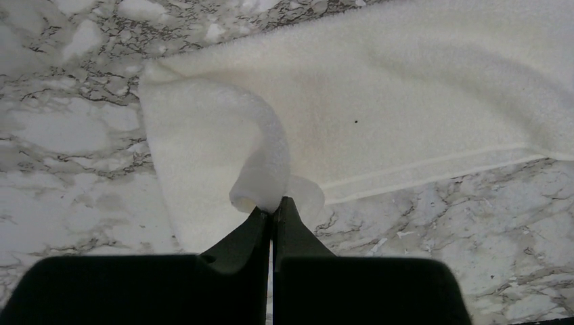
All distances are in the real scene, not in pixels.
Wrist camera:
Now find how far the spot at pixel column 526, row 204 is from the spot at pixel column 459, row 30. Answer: 19.2 cm
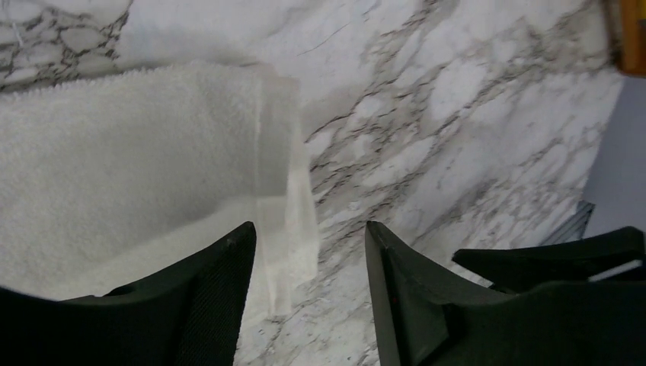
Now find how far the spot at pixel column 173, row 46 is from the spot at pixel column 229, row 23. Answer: 2.7 cm
